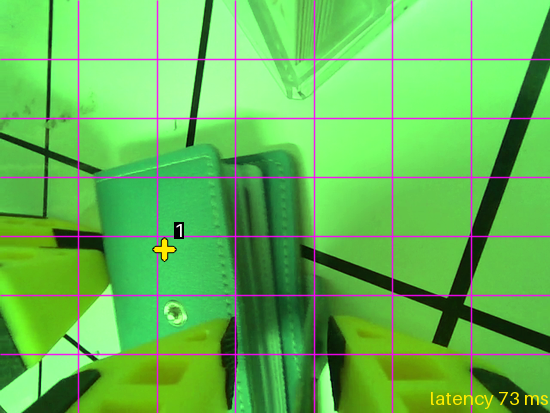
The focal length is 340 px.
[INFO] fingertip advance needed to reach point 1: 2.6 cm
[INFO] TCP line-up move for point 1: left 3.8 cm, up 1.1 cm
